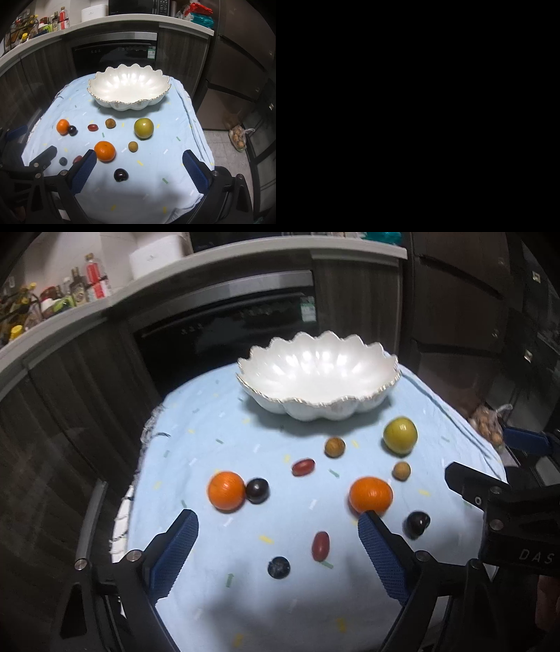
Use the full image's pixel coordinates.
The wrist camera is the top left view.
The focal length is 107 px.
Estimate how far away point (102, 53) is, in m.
0.562
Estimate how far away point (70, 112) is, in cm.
31.5
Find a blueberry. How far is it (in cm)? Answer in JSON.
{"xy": [63, 161], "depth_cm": 18.9}
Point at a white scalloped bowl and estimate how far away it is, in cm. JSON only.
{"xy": [129, 86], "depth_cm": 41.8}
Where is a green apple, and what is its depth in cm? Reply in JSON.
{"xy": [144, 128], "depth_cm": 23.4}
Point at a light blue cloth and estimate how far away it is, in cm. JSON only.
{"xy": [165, 138], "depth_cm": 25.9}
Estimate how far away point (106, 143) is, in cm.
20.8
